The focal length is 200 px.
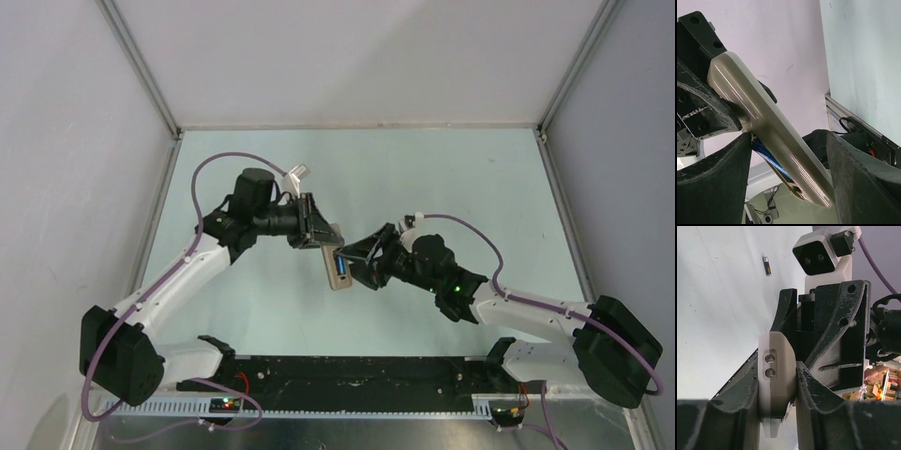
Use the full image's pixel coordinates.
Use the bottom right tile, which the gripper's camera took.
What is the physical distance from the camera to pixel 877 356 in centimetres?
30.5

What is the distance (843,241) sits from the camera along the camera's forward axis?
0.203 metres

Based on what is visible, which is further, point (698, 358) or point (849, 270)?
point (698, 358)

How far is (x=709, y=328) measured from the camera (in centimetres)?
35.1

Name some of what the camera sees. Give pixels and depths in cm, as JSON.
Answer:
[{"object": "black battery", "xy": [767, 266], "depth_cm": 46.0}]

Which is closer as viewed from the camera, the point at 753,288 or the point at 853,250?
the point at 853,250

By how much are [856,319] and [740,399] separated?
143 mm

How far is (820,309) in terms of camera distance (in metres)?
0.225

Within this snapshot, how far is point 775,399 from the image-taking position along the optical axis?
102 millimetres

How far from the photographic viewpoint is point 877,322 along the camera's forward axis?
26.5 centimetres

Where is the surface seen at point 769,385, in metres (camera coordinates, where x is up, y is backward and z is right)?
(-0.024, -0.104, -0.010)

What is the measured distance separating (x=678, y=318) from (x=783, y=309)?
0.175m

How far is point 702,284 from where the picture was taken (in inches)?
12.88

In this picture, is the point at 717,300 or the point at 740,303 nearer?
the point at 717,300

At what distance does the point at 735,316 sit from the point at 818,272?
22.1 centimetres

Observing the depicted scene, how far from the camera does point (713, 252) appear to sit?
340 mm

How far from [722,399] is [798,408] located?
4.2 cm

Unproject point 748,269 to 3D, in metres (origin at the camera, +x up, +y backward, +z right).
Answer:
(0.143, -0.417, -0.086)
